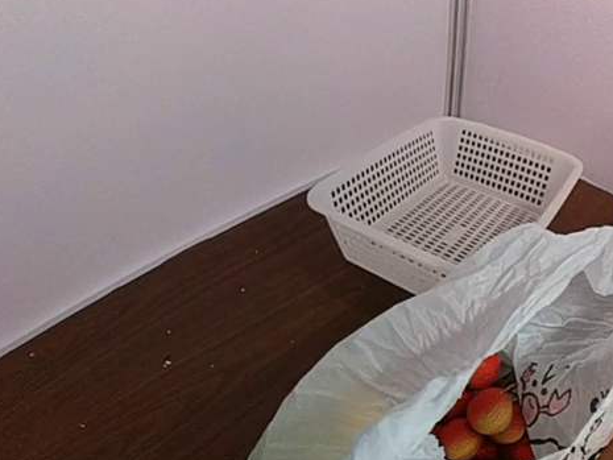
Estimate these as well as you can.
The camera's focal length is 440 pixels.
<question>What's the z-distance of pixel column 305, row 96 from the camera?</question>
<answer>~70.9 cm.</answer>
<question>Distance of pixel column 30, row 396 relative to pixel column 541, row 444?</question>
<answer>~55.1 cm.</answer>
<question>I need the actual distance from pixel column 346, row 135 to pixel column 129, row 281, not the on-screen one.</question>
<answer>~45.3 cm.</answer>
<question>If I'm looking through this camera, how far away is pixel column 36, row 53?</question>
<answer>~43.5 cm.</answer>
